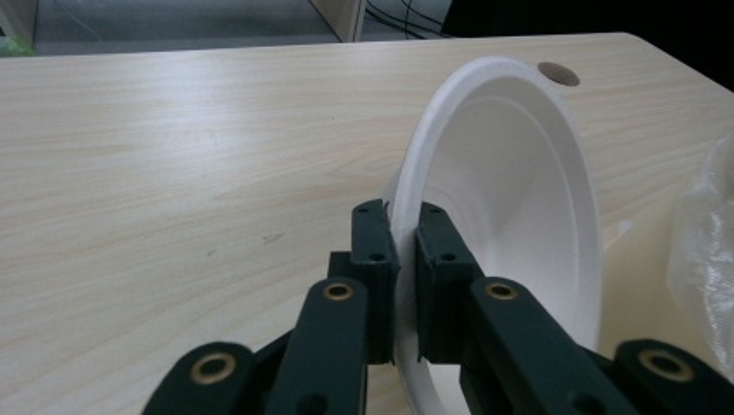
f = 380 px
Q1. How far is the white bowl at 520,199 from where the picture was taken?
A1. About 0.191 m

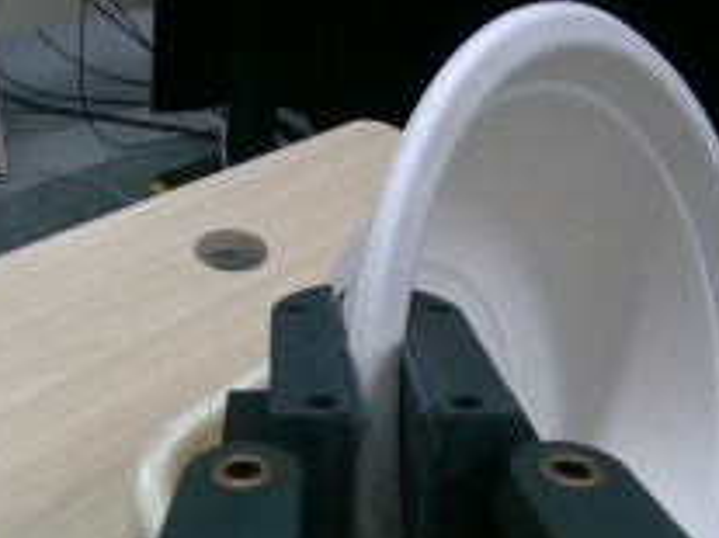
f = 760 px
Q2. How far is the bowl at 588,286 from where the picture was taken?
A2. About 0.196 m

